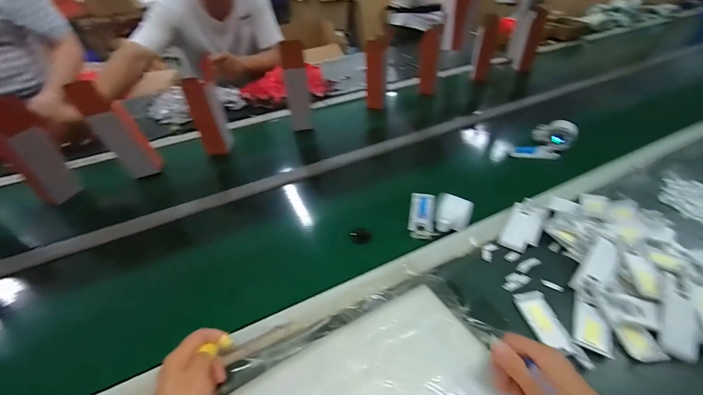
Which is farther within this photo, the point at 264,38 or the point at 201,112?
the point at 264,38

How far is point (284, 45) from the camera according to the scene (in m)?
0.76

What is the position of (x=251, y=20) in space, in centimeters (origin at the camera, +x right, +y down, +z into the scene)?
(-40.4, -71.1, 123.6)

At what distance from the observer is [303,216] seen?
827 mm

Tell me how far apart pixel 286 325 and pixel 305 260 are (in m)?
0.39

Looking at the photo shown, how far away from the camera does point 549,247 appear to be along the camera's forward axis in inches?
20.78

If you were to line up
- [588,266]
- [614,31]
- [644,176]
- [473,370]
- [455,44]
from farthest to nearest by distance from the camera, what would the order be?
[614,31] > [455,44] > [644,176] > [588,266] > [473,370]

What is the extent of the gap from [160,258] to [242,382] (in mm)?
410

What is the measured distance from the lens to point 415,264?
50.3 centimetres

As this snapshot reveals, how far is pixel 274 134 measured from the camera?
862 millimetres

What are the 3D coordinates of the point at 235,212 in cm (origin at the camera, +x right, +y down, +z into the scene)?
(-28.9, 3.7, 76.6)

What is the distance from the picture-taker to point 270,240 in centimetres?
80.1

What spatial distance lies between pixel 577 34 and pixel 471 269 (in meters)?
1.49

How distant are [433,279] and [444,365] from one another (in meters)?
0.12

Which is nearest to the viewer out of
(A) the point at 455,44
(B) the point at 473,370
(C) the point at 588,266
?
(B) the point at 473,370

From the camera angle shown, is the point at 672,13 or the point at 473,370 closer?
the point at 473,370

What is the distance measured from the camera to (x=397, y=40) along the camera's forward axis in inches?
58.35

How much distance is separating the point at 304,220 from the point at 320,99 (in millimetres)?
450

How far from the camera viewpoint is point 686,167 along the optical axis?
700 millimetres

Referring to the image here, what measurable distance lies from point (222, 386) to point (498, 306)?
39.2cm

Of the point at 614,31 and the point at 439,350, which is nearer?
the point at 439,350

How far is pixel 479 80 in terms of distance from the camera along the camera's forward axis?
1130 mm

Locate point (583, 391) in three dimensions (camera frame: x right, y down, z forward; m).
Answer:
(0.217, 0.183, 0.288)
